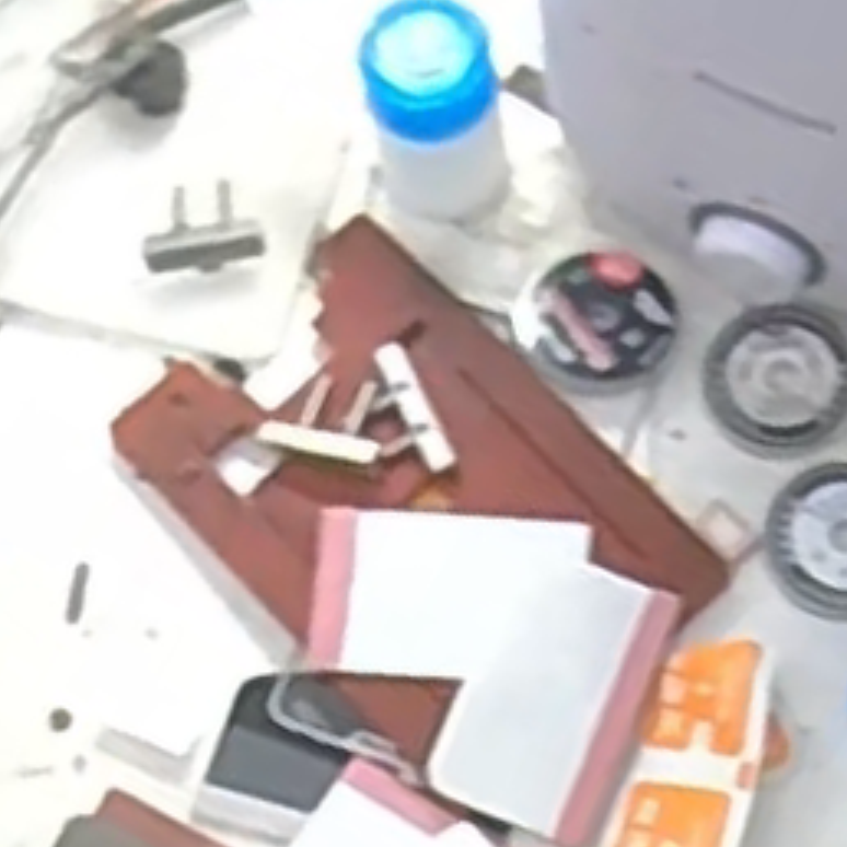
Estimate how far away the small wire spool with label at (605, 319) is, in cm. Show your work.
Endpoints: (510, 319), (680, 319)
Physical size: about 5.3 cm
Size in the image = 680 - 510 = 170 px
Focal length: about 2060 px
Depth = focal length * physical size / size in the image = 2060 * 5.3 / 170 = 64.2 cm
